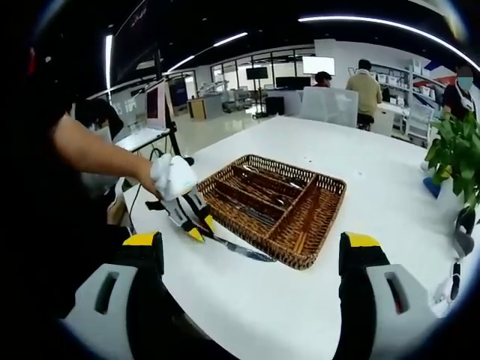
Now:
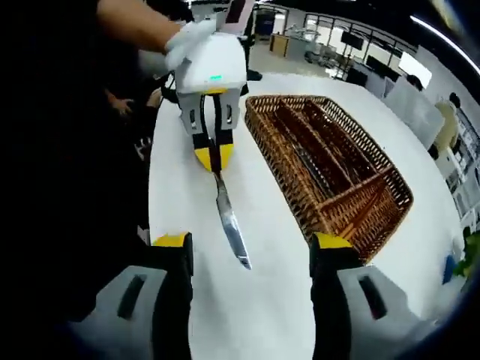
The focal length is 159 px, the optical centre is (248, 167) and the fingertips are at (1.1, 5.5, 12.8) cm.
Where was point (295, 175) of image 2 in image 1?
[243, 228]
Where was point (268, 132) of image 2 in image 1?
[215, 208]
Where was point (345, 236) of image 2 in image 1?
[300, 242]
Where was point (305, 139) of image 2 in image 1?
[243, 197]
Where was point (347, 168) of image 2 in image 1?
[281, 199]
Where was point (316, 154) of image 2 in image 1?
[255, 204]
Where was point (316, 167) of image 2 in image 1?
[259, 212]
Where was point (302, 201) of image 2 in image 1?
[256, 239]
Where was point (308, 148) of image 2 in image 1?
[248, 203]
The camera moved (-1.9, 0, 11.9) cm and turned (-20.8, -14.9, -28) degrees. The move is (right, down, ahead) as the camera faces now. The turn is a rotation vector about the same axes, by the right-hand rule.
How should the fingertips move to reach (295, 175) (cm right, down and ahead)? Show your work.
Match in image 1: (243, 228)
Lens distortion: too large to triangulate
Depth by eye ≈ 20.0 cm
Right of the camera ≈ 6.1 cm
Down from the camera ≈ 1.1 cm
Offset = (right, down, depth) − fingertips = (6.1, 1.1, 20.0) − (1.1, 5.5, 12.8) = (5.0, -4.4, 7.2) cm
Between the fingers? no
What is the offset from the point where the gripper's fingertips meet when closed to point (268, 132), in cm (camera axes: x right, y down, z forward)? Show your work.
Match in image 1: (215, 208)
Lens distortion: too large to triangulate
Depth by eye ≈ 24.5 cm
Right of the camera ≈ 3.2 cm
Down from the camera ≈ -5.5 cm
Offset = (right, down, depth) − fingertips = (3.2, -5.5, 24.5) − (1.1, 5.5, 12.8) = (2.1, -11.0, 11.7) cm
Between the fingers? no
